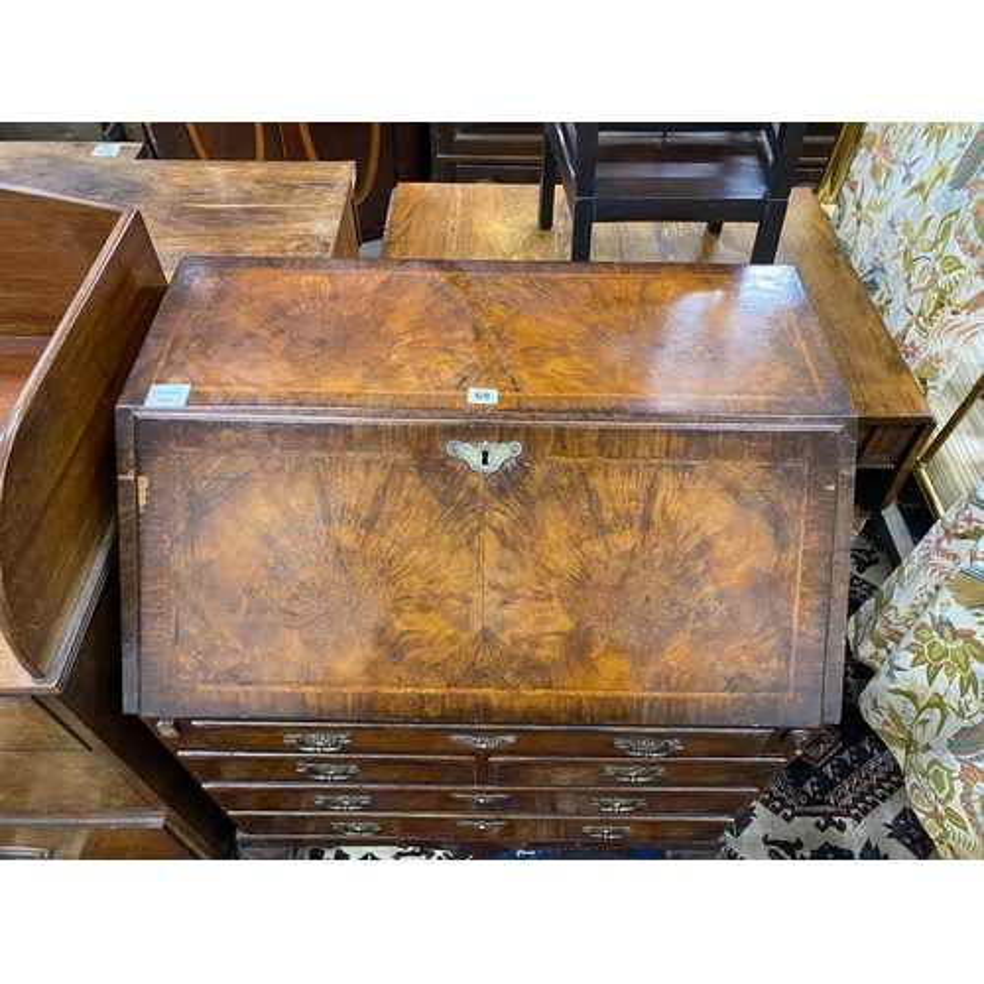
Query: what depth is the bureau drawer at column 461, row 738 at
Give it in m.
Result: 1.48m.
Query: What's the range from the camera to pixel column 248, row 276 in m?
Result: 1.55m.
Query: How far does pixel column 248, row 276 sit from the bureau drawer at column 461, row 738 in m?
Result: 0.72m.
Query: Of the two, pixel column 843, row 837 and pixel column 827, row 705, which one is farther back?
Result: Pixel column 843, row 837.
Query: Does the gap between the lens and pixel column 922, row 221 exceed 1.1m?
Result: Yep.
